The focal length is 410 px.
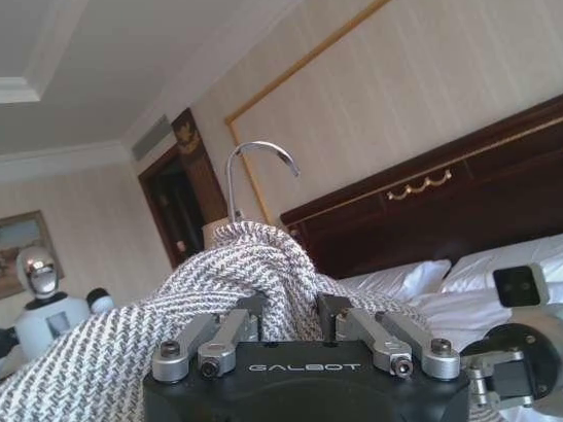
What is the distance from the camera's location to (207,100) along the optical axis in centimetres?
306.5

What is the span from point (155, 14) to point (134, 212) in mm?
2114

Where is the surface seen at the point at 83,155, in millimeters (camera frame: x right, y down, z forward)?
(-1863, -519, 3765)

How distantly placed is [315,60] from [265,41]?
0.418 meters

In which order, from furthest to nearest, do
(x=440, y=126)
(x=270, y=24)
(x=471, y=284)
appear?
(x=270, y=24)
(x=440, y=126)
(x=471, y=284)

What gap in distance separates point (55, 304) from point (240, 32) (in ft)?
6.496

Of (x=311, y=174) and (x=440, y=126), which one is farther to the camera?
(x=311, y=174)

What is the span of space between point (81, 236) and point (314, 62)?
2.553m

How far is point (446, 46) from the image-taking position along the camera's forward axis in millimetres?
1890

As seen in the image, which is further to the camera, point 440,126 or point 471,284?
point 440,126

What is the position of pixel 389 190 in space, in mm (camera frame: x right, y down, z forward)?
(580, -107, 2198)

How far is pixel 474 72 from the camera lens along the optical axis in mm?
1838

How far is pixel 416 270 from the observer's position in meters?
2.019

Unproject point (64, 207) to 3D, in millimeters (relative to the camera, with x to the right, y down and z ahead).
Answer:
(-1925, -32, 3531)

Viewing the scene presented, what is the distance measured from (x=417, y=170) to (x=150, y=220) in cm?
282.6

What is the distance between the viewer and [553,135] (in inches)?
65.29

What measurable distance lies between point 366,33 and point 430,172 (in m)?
0.796

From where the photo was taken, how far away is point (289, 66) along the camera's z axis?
249.2 cm

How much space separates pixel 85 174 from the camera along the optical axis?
3736mm

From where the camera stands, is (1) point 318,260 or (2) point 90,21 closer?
(2) point 90,21

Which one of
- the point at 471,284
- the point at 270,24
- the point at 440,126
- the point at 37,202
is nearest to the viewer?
the point at 471,284

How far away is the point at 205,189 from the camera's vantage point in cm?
333.1

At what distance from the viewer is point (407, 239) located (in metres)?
2.206
